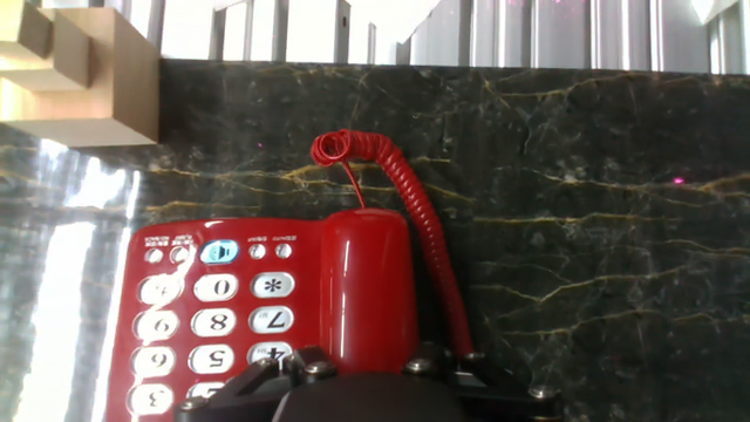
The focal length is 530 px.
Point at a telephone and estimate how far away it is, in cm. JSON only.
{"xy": [249, 288], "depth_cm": 28.1}
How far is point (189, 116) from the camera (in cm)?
32.8
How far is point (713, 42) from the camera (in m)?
0.338
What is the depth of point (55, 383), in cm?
30.8
